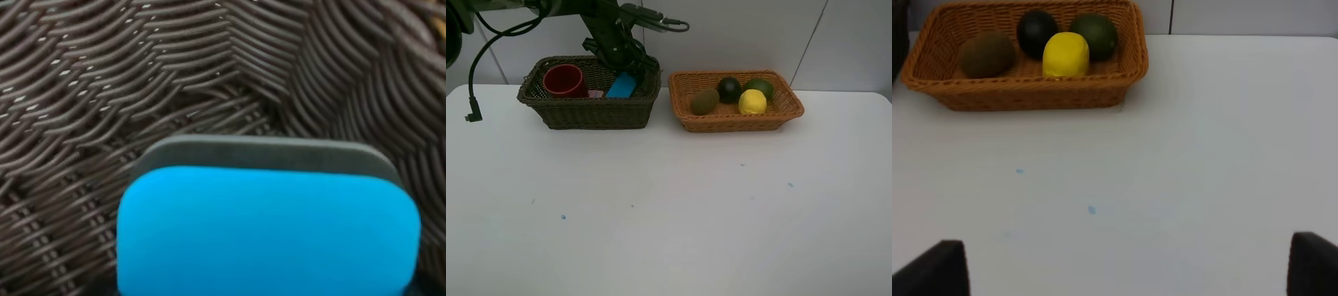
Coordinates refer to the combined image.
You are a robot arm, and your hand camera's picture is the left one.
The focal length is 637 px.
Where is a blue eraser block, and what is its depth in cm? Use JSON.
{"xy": [269, 280], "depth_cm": 9.5}
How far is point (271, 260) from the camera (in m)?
0.09
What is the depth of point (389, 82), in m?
0.15
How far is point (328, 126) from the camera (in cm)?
18.9
